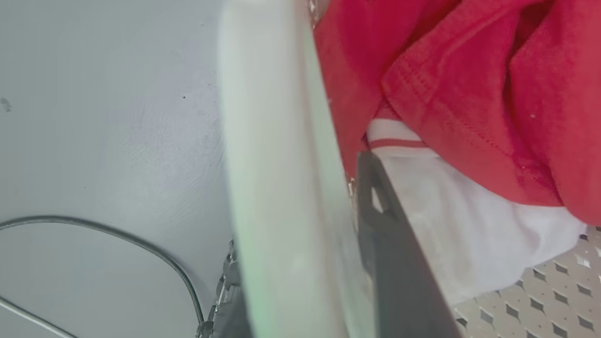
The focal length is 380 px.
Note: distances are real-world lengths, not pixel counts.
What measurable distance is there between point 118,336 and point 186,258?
130mm

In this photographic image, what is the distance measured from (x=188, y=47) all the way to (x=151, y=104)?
66 mm

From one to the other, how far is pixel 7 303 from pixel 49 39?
29.0 centimetres

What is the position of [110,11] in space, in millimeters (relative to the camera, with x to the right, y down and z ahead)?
(-169, -141, 350)

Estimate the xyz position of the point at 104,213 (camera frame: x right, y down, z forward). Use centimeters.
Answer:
(-19.7, 4.4, 41.5)

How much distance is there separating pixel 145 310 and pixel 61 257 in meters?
0.103

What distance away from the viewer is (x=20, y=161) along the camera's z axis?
0.401 metres

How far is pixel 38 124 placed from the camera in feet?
1.272

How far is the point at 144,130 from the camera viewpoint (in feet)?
1.264

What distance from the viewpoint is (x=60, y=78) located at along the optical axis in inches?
14.64

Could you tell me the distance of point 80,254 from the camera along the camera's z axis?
0.430 metres

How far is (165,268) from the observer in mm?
433

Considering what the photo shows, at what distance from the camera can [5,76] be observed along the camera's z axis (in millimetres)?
375

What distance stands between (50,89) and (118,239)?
160 mm

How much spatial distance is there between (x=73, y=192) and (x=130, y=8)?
191mm

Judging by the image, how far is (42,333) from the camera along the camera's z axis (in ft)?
1.505

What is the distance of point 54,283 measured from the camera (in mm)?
443

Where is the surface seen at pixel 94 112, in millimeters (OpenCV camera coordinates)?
(-193, -54, 381)
